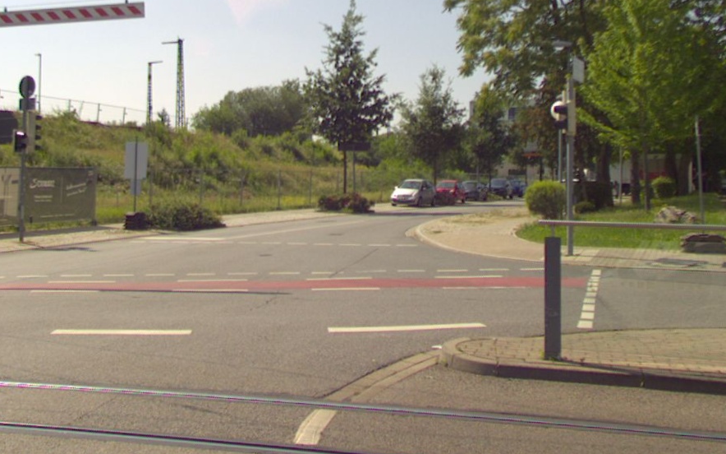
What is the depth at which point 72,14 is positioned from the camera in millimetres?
12945

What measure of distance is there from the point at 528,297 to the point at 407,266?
4560 millimetres

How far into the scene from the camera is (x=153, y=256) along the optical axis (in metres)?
17.7

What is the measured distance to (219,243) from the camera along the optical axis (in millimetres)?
21245

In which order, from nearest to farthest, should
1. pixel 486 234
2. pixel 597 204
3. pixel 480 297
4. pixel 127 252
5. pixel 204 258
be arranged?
pixel 480 297
pixel 204 258
pixel 127 252
pixel 486 234
pixel 597 204

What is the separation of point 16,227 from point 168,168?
26046 millimetres

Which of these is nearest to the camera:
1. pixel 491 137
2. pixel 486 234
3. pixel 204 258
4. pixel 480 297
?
pixel 480 297

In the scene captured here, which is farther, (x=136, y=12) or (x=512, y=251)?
(x=512, y=251)

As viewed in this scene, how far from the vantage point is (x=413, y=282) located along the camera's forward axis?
1236 cm

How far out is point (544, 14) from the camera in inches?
1242

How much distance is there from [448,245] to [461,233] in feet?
12.8

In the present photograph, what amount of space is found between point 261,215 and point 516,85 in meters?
12.6

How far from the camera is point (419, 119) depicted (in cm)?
5334

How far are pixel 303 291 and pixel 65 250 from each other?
1083 centimetres

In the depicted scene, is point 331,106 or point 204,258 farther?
point 331,106

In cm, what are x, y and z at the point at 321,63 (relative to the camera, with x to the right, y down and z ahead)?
(-207, -789, 4051)

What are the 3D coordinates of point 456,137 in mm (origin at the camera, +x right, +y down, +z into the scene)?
(5923, -5645, 53930)

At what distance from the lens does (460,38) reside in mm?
34639

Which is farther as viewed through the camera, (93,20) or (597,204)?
(597,204)

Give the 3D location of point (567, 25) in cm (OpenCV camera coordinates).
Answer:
(757, -730, 3127)

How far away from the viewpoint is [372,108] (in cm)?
3951

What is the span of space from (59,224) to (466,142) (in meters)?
34.2

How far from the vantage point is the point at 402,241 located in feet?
69.7
